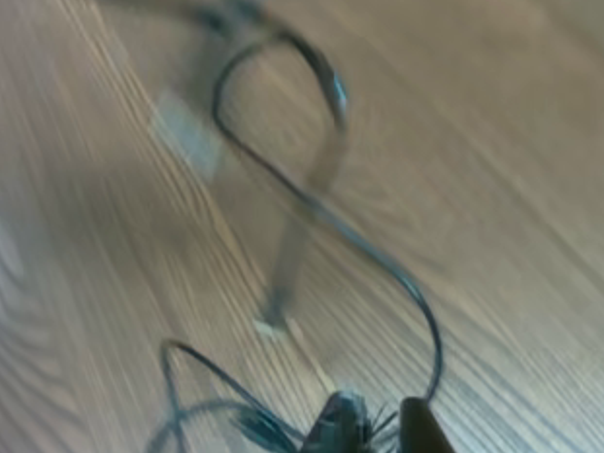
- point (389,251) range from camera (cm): 50.1
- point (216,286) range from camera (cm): 51.7
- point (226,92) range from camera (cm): 61.8
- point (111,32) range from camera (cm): 69.0
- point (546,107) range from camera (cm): 53.9
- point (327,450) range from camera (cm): 7.6
